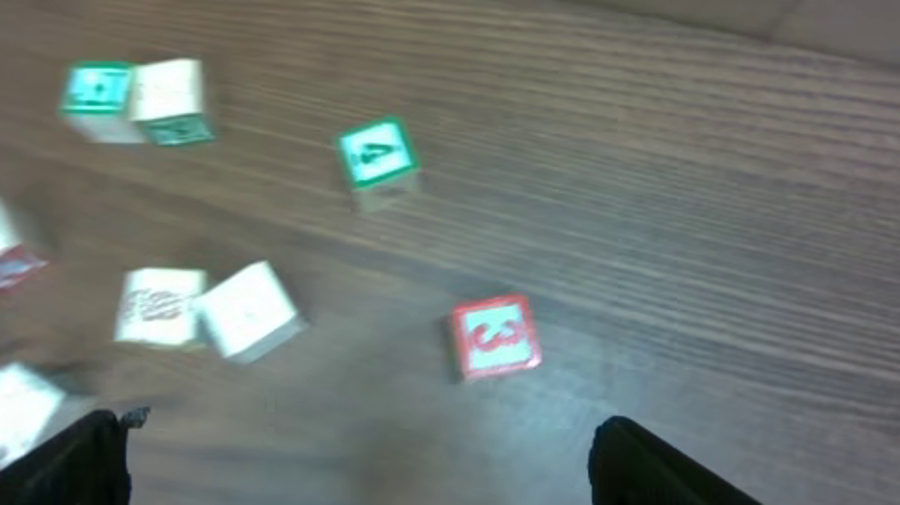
<question>After a 180-degree roll of the camera about its lens axis, is the plain cube seen at [160, 318] pictured to the left or right of the red-marked cube seen at [498, 348]?</question>
<answer>Right</answer>
<question>Scanning the photo from the right edge inward, does the red-marked cube seen at [498, 348] show up later than the plain cube seen at [160, 318]?</question>
<answer>No</answer>
